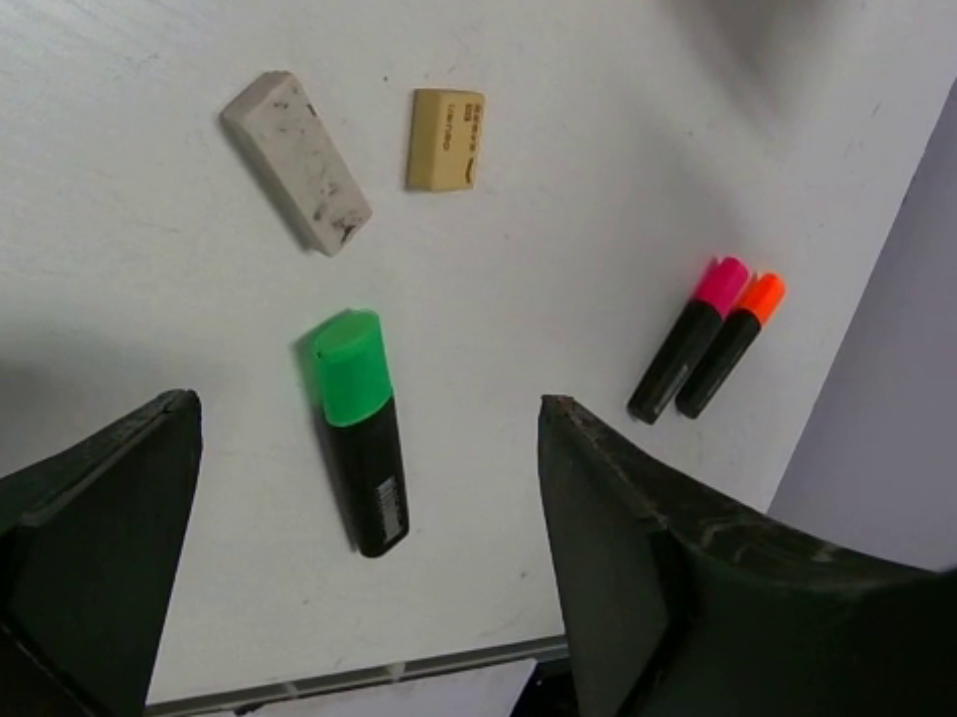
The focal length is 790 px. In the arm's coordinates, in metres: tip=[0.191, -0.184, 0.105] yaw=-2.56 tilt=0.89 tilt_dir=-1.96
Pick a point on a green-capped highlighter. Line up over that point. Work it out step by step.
Green-capped highlighter: pixel (349, 353)
Spot straight below the gripper: (124, 281)
Gap right in the picture: about 0.063 m
Gap up in the picture: about -0.038 m
Picture right, in the arm's axes = (cos(yaw), sin(yaw)) = (cos(-2.56), sin(-2.56)) = (-0.836, -0.549)
Picture up, in the arm's axes = (-sin(yaw), cos(yaw)) = (0.549, -0.836)
Move = gap right * picture right + gap up * picture up = 0.063 * (-0.836, -0.549) + (-0.038) * (0.549, -0.836) = (-0.074, -0.003) m
Goal = tip + move = (0.191, -0.184) + (-0.074, -0.003) = (0.117, -0.187) m
Length of the move = sqrt((-0.074)^2 + (-0.003)^2) = 0.074 m
Lined up before moving (within 0.02 m)? 0.074 >= 0.02, so no
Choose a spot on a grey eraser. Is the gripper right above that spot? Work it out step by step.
Grey eraser: pixel (272, 121)
Spot straight below the gripper: (124, 281)
Gap right in the picture: about 0.042 m
Gap up in the picture: about 0.038 m
Picture right, in the arm's axes = (cos(yaw), sin(yaw)) = (cos(-2.56), sin(-2.56)) = (-0.836, -0.549)
Picture up, in the arm's axes = (-sin(yaw), cos(yaw)) = (0.549, -0.836)
Move = gap right * picture right + gap up * picture up = 0.042 * (-0.836, -0.549) + 0.038 * (0.549, -0.836) = (-0.014, -0.055) m
Goal = tip + move = (0.191, -0.184) + (-0.014, -0.055) = (0.177, -0.239) m
Length of the move = sqrt((-0.014)^2 + (-0.055)^2) = 0.057 m
Lined up (within 0.02 m)? 0.057 >= 0.02, so no
